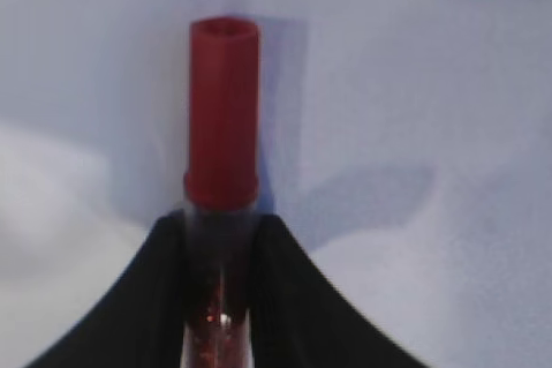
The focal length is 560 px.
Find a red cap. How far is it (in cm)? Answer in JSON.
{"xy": [221, 181], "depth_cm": 10.2}
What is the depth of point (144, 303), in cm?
8.3
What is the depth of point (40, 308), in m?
0.14
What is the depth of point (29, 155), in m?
0.12
